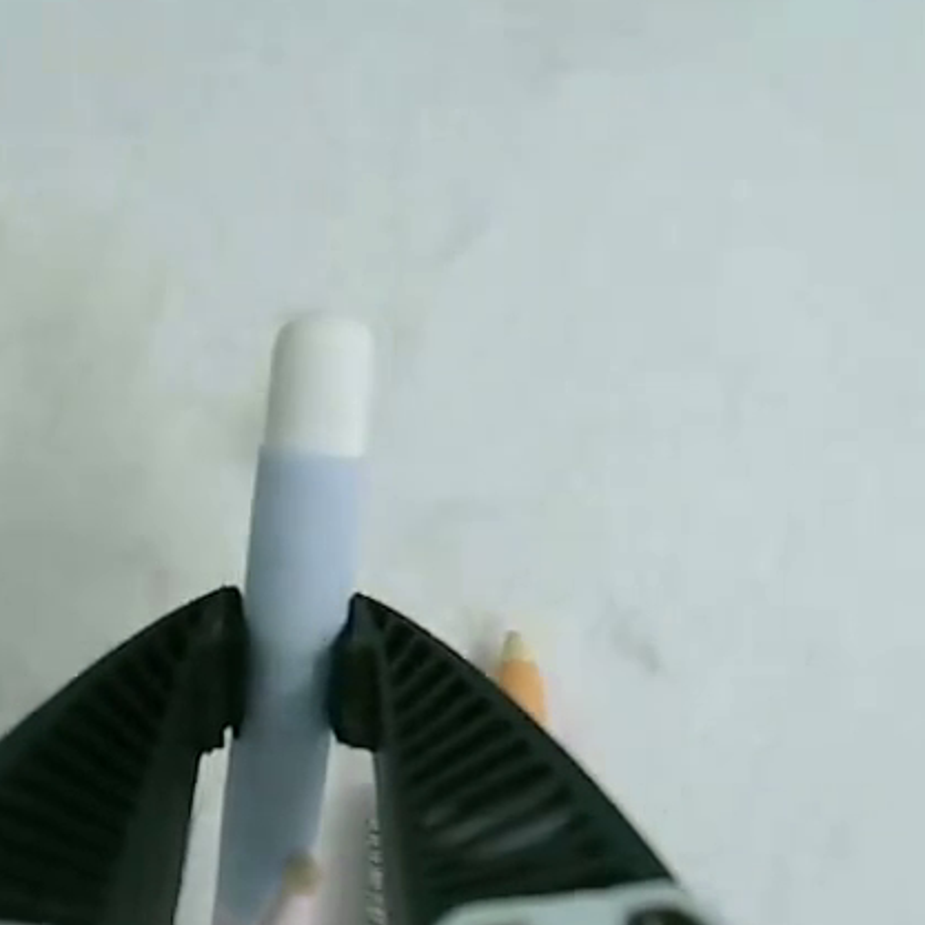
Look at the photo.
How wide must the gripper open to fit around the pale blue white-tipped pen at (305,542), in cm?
1.3 cm
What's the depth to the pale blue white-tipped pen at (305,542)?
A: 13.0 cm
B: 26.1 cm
A
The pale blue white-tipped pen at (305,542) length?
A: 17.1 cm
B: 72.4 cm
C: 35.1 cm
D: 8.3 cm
D
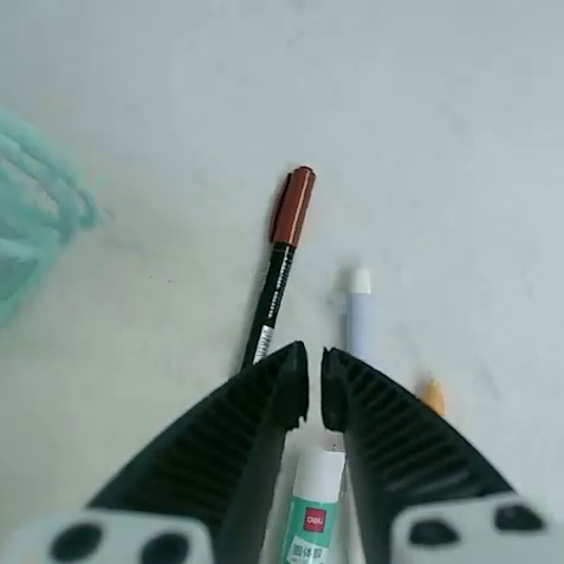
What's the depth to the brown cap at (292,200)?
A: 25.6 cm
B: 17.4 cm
A
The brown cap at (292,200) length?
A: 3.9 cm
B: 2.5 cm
A
